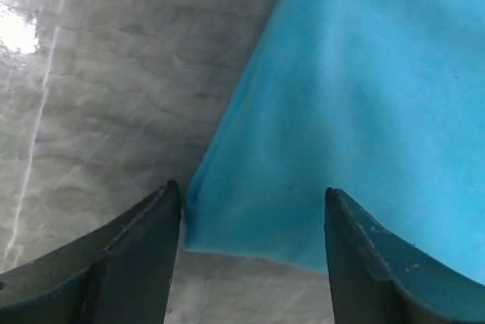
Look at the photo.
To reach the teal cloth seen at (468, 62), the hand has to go right.
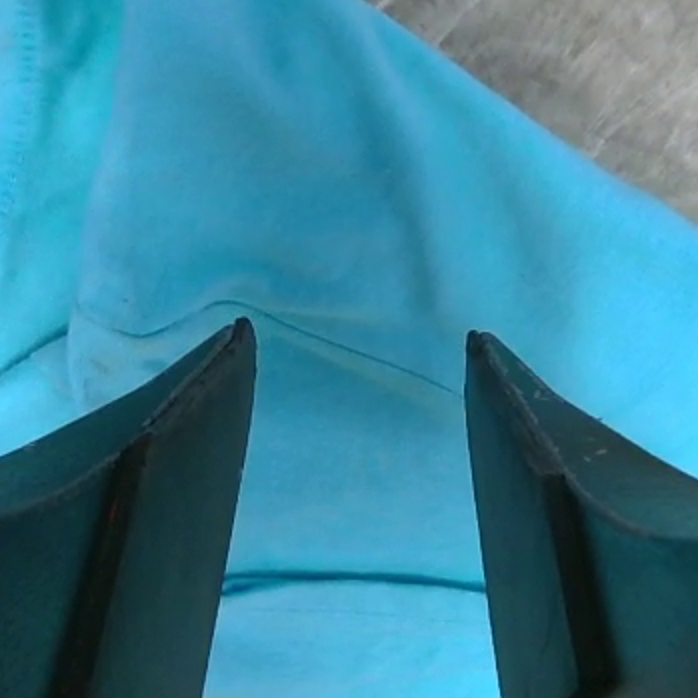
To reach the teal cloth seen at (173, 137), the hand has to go left.
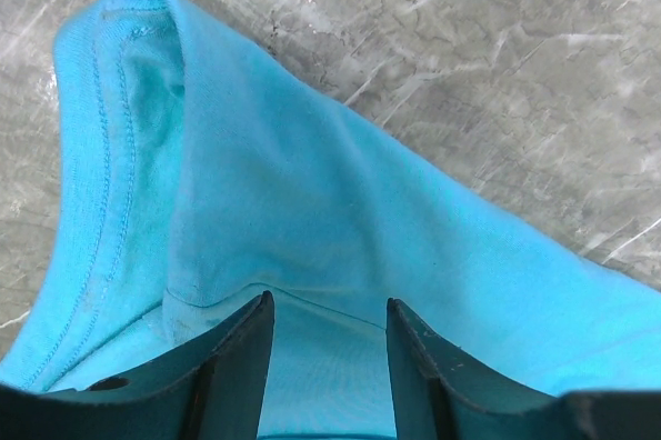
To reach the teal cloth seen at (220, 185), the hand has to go left.
